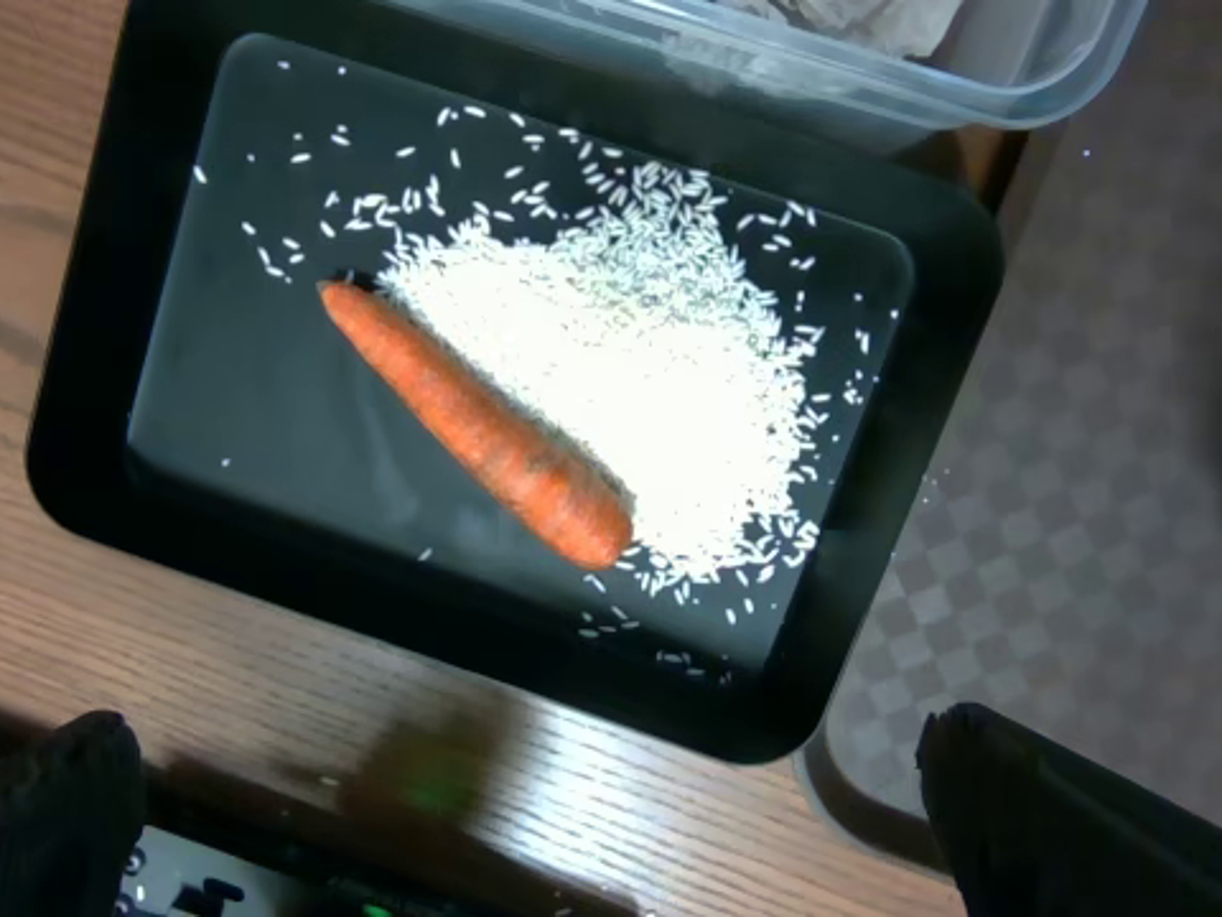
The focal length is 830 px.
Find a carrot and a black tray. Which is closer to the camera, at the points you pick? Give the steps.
Carrot: pixel (533, 472), depth: about 26.6 cm
Black tray: pixel (273, 523), depth: about 30.4 cm
Depths: 26.6 < 30.4
Closer: carrot
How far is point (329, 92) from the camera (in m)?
0.281
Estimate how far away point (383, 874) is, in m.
0.312
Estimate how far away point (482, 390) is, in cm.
27.8
